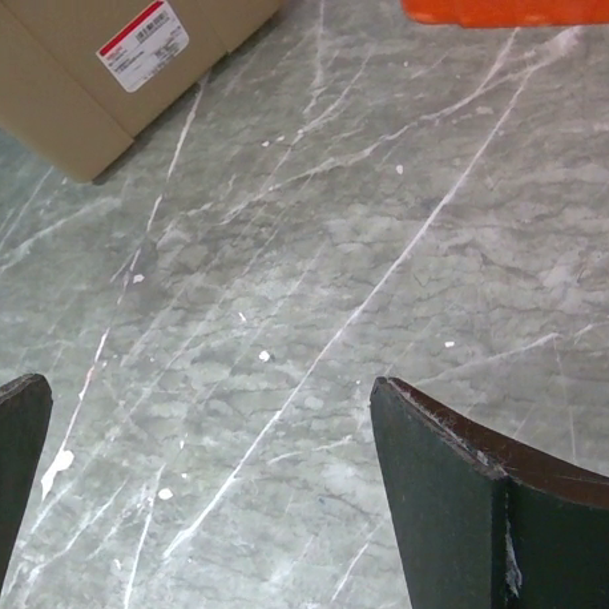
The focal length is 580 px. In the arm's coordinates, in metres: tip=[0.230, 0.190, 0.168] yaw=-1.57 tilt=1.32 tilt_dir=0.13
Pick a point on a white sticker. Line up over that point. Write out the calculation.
White sticker: pixel (149, 40)
Where the gripper would land: (371, 474)
Offset right in the image: about -0.099 m
Offset up in the image: about 0.268 m
Image right, in the arm's axes = (cos(yaw), sin(yaw)) = (cos(-1.57), sin(-1.57)) = (0.001, -1.000)
Image up, in the arm's axes = (-sin(yaw), cos(yaw)) = (1.000, 0.001)
Move = offset right * image right + offset up * image up = -0.099 * (0.001, -1.000) + 0.268 * (1.000, 0.001) = (0.268, 0.099) m
New position = tip + move = (0.230, 0.190) + (0.268, 0.099) = (0.498, 0.289) m
Distance to move = sqrt(0.268^2 + 0.099^2) = 0.286 m
Already lined up (within 0.02 m)? 0.286 >= 0.02, so no
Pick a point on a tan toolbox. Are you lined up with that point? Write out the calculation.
Tan toolbox: pixel (71, 69)
Where the gripper would land: (371, 474)
Offset right in the image: about -0.139 m
Offset up in the image: about 0.240 m
Image right, in the arm's axes = (cos(yaw), sin(yaw)) = (cos(-1.57), sin(-1.57)) = (0.001, -1.000)
Image up, in the arm's axes = (-sin(yaw), cos(yaw)) = (1.000, 0.001)
Move = offset right * image right + offset up * image up = -0.139 * (0.001, -1.000) + 0.240 * (1.000, 0.001) = (0.240, 0.139) m
New position = tip + move = (0.230, 0.190) + (0.240, 0.139) = (0.470, 0.329) m
Distance to move = sqrt(0.240^2 + 0.139^2) = 0.277 m
Lined up (within 0.02 m)? 0.277 >= 0.02, so no
